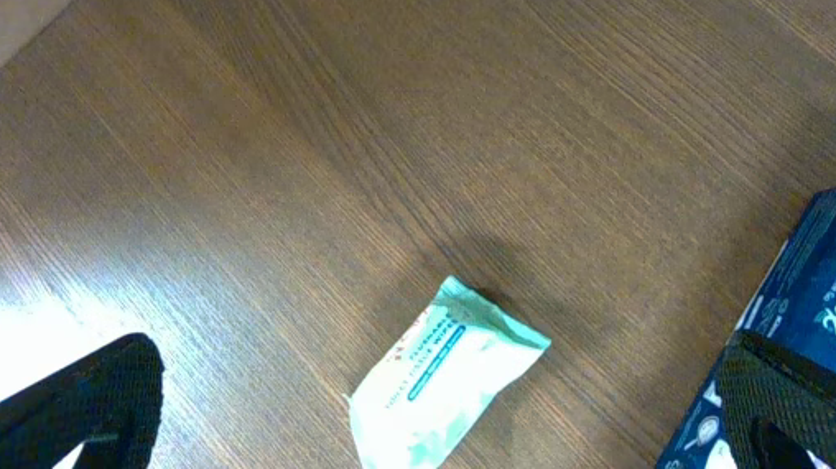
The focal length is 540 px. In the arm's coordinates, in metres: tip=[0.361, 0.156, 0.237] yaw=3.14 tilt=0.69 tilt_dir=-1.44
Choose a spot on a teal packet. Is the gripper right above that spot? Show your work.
Teal packet: at (464, 351)
Spot straight below the gripper: (498, 319)
Error right in the image ≈ -0.018 m
Error up in the image ≈ -0.017 m
Image right, in the arm's axes = (cos(yaw), sin(yaw)) = (cos(3.14), sin(3.14)) = (-1.000, 0.002)
Image up, in the arm's axes = (-sin(yaw), cos(yaw)) = (-0.002, -1.000)
Move = error right · image right + error up · image up = -0.018 · (-1.000, 0.002) + (-0.017) · (-0.002, -1.000) = (0.018, 0.017) m
Target = tip + move = (0.361, 0.156) + (0.018, 0.017) = (0.379, 0.173) m
Distance to move = √(0.018² + 0.017²) = 0.025 m
Lined up (within 0.02 m)? 0.025 ≥ 0.02, so no
